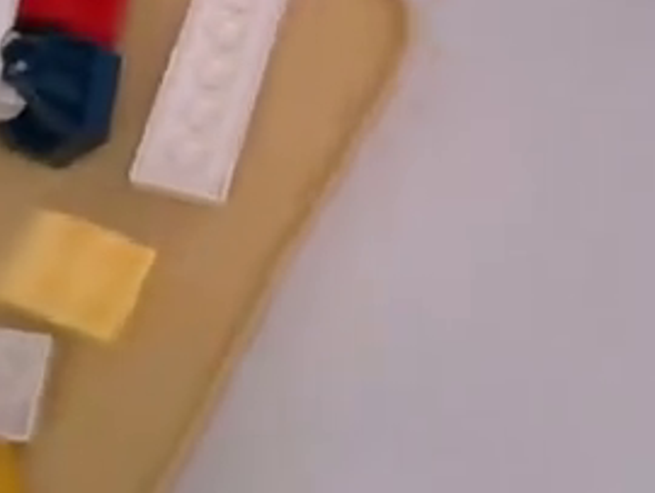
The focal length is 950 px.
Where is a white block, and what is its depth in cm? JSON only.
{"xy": [195, 137], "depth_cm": 31.8}
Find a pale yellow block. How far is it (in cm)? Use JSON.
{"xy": [76, 275], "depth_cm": 28.8}
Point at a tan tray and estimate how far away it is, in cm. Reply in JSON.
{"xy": [129, 404], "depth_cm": 29.6}
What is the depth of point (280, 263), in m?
0.312
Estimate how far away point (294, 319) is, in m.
0.312
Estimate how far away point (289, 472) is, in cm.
29.6
